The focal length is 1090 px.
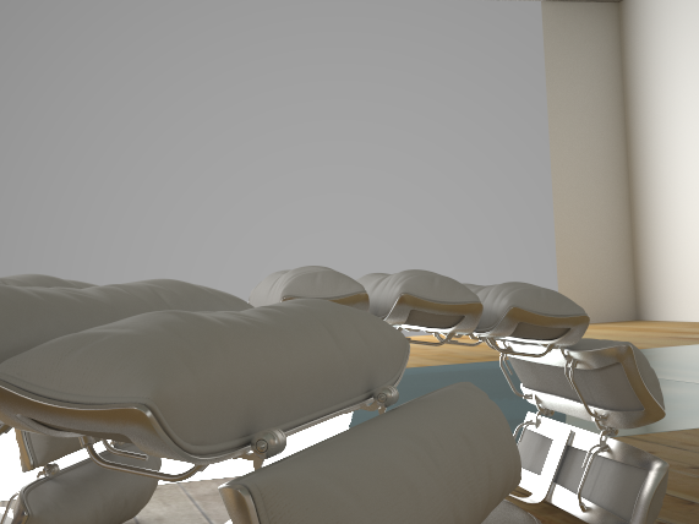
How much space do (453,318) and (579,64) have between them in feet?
23.3

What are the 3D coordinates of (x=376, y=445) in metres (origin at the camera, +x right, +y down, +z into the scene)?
(0.02, 0.13, 0.76)

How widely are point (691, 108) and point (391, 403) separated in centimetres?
705

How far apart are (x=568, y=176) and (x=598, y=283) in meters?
0.84

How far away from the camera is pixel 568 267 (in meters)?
8.20

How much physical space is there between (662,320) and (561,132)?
1586mm

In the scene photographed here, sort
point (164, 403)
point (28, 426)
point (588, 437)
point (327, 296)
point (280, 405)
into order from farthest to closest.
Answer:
1. point (588, 437)
2. point (327, 296)
3. point (280, 405)
4. point (28, 426)
5. point (164, 403)

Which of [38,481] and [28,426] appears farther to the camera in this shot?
[38,481]

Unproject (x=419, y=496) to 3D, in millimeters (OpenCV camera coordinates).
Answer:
(47, 157, 725)

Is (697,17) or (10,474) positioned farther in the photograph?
(697,17)

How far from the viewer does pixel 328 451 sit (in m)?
0.72

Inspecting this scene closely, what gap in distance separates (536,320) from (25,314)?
91cm

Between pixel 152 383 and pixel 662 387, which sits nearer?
pixel 152 383

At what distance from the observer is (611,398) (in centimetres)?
163

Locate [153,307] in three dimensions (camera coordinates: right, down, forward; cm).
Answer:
(-18, 4, 99)

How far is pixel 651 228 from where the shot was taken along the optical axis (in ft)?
26.6

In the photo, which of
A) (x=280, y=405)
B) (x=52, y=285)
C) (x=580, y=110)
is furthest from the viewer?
(x=580, y=110)

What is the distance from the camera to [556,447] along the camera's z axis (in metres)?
1.84

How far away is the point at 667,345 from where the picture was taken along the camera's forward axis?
552 centimetres

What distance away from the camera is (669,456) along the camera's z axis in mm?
2335

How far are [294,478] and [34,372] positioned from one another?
6.9 inches

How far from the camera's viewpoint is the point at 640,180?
8212 millimetres

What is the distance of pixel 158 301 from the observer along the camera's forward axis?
1002 millimetres
